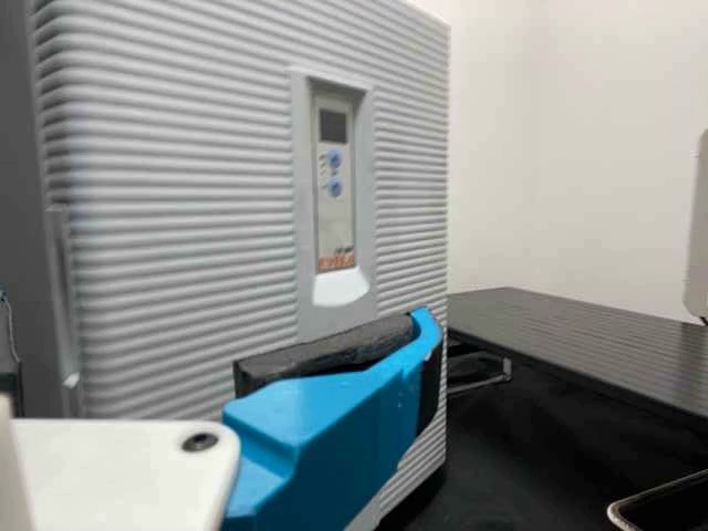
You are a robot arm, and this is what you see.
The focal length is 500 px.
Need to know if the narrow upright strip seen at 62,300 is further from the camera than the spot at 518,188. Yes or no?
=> no
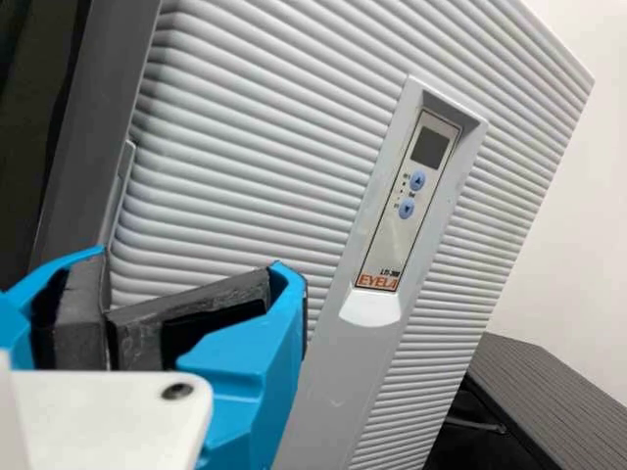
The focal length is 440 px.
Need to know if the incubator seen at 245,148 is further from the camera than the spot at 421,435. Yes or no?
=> no
